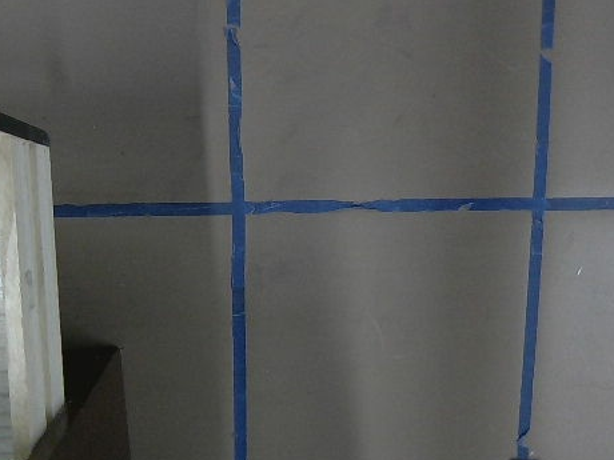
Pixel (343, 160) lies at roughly 0.483 metres from the camera.
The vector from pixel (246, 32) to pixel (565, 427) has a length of 0.415 metres.
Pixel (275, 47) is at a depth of 0.467 metres.
